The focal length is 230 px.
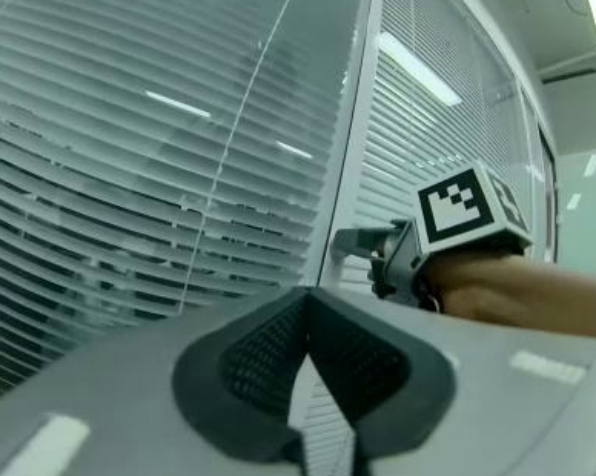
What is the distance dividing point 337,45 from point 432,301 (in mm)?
414

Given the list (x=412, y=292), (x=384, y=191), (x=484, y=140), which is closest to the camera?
(x=412, y=292)

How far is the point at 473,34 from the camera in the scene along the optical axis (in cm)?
60.5

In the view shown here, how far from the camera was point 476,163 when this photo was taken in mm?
144

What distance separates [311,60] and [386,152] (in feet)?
0.69

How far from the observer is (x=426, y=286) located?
17.2 centimetres

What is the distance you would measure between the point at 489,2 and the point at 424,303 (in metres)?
2.17

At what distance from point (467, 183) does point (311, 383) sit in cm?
29.9

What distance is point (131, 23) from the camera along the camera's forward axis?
183mm

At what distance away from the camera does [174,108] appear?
0.760 ft

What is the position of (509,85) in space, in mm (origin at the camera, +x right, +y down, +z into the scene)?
(1156, -752, 783)

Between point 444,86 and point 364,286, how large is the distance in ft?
1.85

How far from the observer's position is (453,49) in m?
0.50

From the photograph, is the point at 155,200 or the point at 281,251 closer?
the point at 155,200

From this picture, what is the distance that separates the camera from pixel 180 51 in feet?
0.72

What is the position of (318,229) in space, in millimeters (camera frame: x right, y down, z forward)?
(28, -11, 321)

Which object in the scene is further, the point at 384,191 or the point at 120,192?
the point at 384,191

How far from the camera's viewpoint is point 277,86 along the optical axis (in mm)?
280

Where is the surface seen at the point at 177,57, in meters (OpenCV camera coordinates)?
(-0.162, -0.221, 0.220)

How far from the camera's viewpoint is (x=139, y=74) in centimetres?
20.6

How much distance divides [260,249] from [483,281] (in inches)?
9.29

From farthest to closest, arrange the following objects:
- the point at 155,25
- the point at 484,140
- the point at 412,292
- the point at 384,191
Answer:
the point at 484,140
the point at 384,191
the point at 155,25
the point at 412,292

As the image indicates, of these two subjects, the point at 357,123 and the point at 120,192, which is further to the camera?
the point at 357,123
